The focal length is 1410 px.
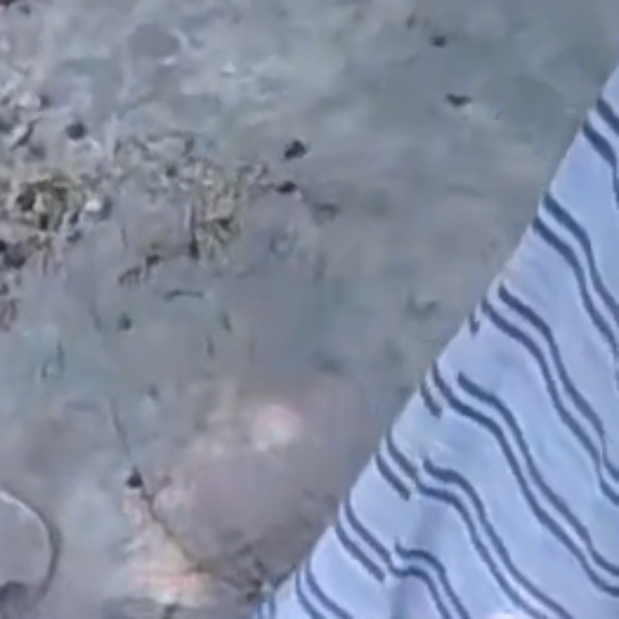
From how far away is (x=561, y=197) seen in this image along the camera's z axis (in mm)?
307

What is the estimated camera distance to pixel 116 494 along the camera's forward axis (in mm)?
1021

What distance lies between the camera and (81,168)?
1203 millimetres

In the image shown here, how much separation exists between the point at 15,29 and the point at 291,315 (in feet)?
1.375

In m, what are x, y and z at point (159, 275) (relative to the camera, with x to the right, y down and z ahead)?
(-0.121, -0.028, 1.135)

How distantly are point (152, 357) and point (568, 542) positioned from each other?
79.1 centimetres

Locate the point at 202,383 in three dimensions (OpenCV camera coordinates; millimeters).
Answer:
(-82, 56, 1079)

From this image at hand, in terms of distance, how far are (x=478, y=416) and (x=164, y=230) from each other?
2.786 feet

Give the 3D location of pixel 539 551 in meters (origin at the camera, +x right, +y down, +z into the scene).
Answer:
(0.052, 0.055, 0.328)

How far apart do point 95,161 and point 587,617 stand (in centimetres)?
93.0

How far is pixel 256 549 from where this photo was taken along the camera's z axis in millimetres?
1002

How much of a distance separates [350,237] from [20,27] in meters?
0.397

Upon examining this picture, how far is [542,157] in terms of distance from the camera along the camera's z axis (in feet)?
3.973

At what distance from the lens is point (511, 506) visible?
1.086 feet

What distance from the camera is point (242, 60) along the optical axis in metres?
1.278

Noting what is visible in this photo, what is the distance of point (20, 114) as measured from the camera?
123.7 centimetres

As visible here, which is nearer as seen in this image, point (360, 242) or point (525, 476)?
point (525, 476)

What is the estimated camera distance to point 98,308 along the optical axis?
1.124m

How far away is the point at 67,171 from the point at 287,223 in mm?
201
